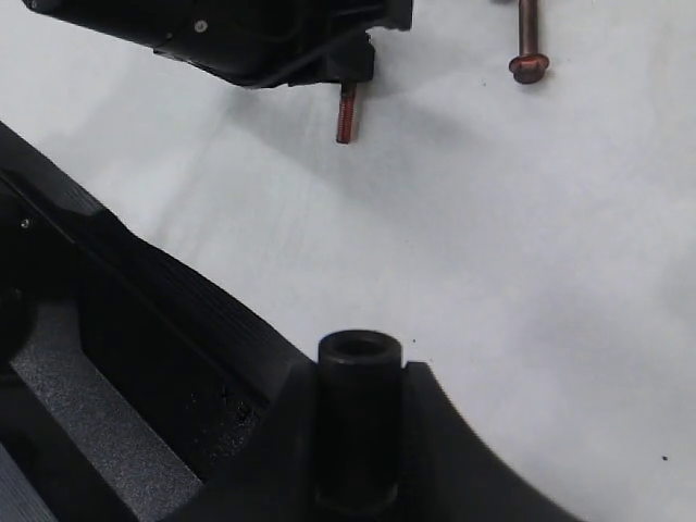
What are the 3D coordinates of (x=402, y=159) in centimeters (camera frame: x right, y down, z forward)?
(2.7, -4.3, 29.1)

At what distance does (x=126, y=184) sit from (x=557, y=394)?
301mm

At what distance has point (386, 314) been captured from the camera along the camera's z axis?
0.290 metres

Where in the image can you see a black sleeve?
(359,418)

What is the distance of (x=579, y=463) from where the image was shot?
248 mm

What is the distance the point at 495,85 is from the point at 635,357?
144 millimetres

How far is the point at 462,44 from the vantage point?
0.275 meters

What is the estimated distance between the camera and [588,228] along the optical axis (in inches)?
9.71

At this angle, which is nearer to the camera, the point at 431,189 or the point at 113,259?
the point at 431,189

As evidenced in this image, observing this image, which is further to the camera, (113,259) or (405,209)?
(113,259)

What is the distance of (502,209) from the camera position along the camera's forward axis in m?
0.264

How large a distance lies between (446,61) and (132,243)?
0.780ft

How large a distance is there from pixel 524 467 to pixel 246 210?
0.210 meters

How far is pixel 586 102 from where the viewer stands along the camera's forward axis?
0.820 ft

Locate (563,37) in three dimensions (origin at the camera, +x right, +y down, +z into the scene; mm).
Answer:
(100, -95, 254)

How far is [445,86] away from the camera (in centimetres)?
28.1

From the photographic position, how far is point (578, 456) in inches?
9.76
